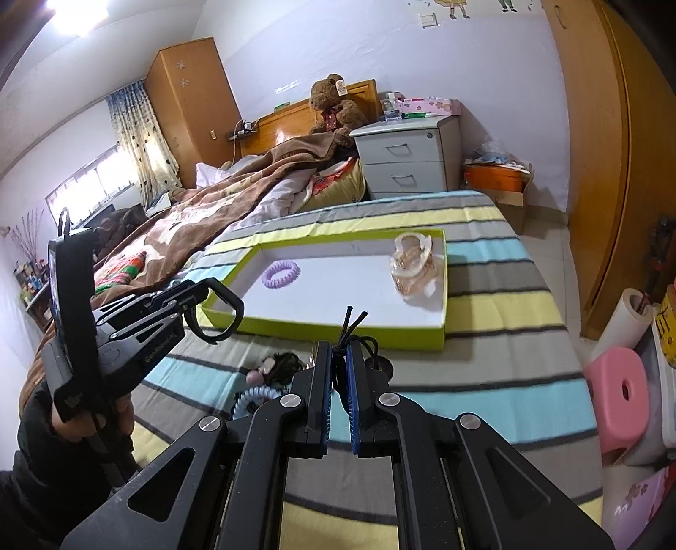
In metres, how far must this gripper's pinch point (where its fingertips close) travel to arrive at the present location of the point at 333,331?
0.09

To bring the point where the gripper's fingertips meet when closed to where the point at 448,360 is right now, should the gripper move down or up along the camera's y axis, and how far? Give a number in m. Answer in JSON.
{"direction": "down", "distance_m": 0.026}

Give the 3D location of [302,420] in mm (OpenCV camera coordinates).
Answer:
(-10, 42, 73)

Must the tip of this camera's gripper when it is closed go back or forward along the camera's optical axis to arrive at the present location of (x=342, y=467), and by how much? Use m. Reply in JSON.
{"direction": "forward", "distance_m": 0.020}

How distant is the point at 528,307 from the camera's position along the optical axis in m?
0.20

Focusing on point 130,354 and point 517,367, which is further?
point 517,367

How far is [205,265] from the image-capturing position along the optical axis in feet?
1.58

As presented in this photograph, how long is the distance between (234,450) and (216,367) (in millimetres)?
223

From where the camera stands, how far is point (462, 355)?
0.19 meters

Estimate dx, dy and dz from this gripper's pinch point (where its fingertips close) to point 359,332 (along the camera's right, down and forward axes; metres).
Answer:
(0.018, 0.004, 0.085)

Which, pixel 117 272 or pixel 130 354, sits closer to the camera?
pixel 130 354

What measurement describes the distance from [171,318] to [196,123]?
2.37m

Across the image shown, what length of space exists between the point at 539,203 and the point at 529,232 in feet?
0.70

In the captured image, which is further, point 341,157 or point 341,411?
point 341,157

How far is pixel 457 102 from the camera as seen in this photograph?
3.176 feet

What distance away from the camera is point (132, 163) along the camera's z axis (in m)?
1.87

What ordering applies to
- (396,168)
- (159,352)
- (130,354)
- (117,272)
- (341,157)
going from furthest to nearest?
(341,157)
(396,168)
(117,272)
(159,352)
(130,354)

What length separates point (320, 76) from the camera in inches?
52.45

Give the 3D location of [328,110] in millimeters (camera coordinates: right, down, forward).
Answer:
(-43, -919, 1156)

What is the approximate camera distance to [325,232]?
1.429ft

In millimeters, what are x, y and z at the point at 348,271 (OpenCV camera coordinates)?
(16, -16, 323)

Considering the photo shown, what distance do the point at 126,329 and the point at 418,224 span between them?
38.2 cm

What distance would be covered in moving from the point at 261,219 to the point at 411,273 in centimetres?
67.2

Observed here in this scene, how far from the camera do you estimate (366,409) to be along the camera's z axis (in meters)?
0.07

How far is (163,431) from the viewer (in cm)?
19.6

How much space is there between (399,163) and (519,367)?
1.02 metres

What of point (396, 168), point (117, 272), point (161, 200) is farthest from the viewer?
point (161, 200)
